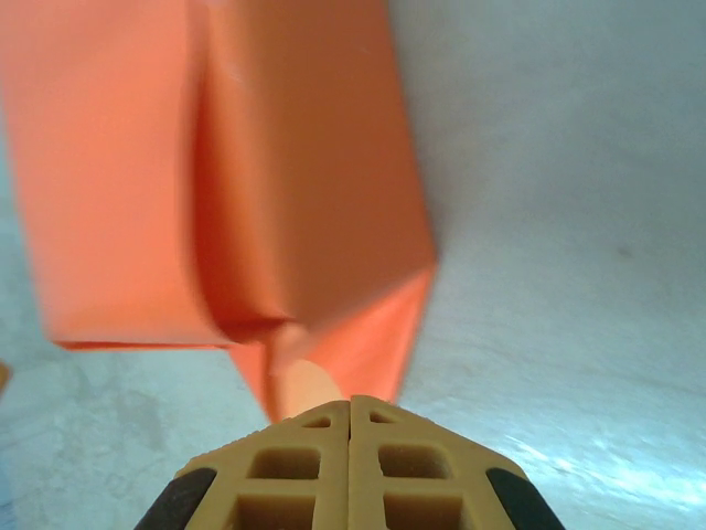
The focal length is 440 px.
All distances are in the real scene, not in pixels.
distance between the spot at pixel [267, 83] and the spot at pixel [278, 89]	0.3 centimetres
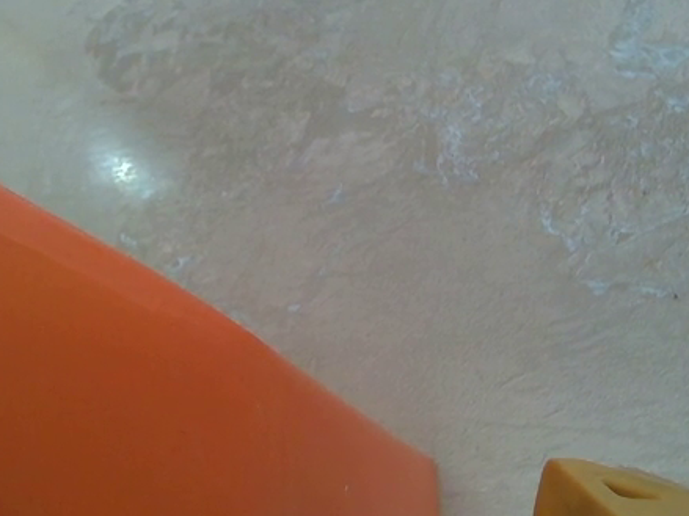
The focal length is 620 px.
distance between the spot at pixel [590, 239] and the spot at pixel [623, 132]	4.5 centimetres
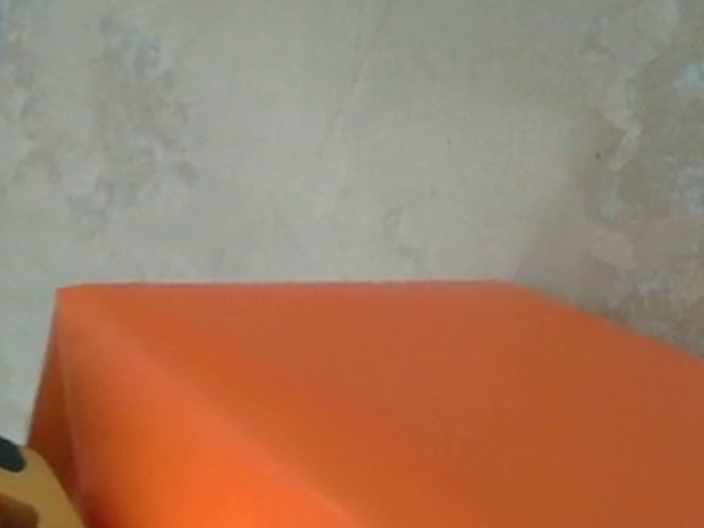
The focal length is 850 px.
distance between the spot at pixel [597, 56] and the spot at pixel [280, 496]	19.5 centimetres
